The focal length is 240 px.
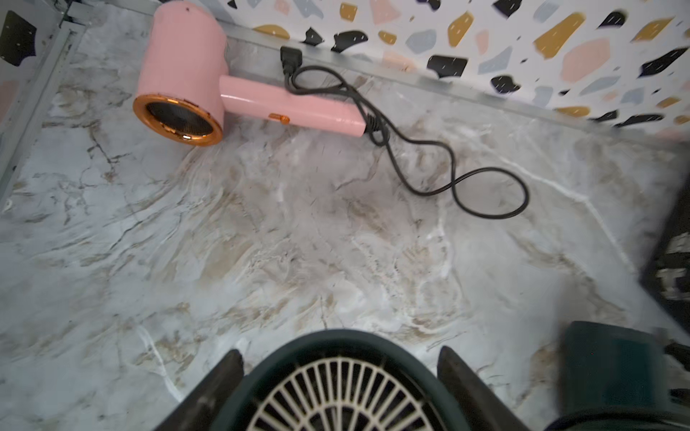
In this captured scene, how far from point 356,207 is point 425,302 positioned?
13.3 cm

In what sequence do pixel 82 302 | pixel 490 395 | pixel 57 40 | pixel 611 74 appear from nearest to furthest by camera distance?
pixel 490 395
pixel 82 302
pixel 57 40
pixel 611 74

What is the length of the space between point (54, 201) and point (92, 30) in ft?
0.658

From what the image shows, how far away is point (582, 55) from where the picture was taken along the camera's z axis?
0.323 m

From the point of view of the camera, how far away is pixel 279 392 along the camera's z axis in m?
0.067

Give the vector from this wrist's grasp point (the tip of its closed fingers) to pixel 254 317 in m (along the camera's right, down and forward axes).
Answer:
(-0.090, 0.040, 0.157)

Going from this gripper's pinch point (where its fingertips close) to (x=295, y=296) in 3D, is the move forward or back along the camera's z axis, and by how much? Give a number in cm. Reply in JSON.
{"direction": "forward", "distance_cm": 16.8}

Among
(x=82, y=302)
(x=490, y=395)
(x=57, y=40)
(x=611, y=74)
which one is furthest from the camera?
(x=611, y=74)

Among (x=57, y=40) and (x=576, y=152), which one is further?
(x=576, y=152)

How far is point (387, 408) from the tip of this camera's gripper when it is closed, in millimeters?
34

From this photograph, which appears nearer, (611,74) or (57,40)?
(57,40)

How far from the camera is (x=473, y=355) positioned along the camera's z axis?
0.283 metres

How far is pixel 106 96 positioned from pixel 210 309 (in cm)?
25.6

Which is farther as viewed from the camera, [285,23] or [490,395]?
[285,23]

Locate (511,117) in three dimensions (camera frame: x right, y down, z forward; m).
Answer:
(0.264, -0.154, 0.374)

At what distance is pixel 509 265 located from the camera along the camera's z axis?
0.317 metres

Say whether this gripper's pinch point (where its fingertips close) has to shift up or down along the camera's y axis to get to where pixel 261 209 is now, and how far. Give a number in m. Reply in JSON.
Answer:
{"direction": "up", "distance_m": 0.066}

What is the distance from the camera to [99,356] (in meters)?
0.223

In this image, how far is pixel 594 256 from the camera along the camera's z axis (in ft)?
1.128

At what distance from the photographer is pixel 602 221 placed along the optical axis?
359mm

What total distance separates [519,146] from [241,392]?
446mm

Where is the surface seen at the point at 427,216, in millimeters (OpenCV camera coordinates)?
(111, -10, 311)

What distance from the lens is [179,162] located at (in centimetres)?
27.2

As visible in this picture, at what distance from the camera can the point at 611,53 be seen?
316 mm

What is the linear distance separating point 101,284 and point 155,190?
0.099m

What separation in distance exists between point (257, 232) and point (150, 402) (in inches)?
6.83

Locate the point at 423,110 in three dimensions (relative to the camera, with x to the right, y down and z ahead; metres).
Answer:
(0.118, -0.153, 0.347)
